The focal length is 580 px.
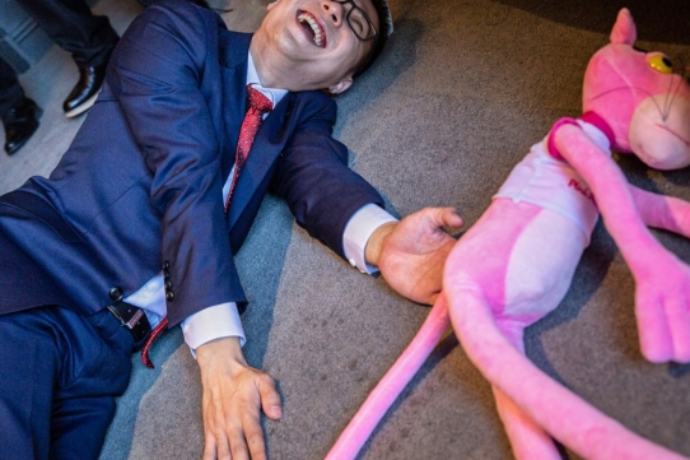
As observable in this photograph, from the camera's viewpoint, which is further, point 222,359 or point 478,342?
point 222,359

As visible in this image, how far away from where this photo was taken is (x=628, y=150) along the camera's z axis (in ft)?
2.59

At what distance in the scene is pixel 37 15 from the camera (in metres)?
1.63

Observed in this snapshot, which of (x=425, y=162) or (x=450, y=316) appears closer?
(x=450, y=316)

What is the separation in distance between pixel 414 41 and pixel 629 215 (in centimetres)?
72

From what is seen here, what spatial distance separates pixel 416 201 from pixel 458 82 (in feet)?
0.91

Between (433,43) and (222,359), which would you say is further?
(433,43)

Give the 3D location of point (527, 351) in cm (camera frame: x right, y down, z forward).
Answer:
(23, 15, 74)

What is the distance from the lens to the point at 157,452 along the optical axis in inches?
36.0

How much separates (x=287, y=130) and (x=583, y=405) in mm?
703

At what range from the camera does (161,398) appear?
3.20 ft

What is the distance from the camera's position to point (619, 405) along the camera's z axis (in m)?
0.66

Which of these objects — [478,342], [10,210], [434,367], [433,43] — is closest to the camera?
[478,342]

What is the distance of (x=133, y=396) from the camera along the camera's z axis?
1008mm

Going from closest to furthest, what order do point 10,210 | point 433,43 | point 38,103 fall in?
1. point 10,210
2. point 433,43
3. point 38,103

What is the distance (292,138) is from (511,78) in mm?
418

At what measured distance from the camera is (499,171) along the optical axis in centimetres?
93

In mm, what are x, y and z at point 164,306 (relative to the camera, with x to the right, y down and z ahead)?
(-331, 140, 1058)

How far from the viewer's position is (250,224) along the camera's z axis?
112cm

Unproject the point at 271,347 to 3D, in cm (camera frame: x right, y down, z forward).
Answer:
(-12, 19, 94)

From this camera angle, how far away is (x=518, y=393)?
2.02ft

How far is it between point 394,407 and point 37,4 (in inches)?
60.1

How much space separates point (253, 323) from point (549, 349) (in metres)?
0.48
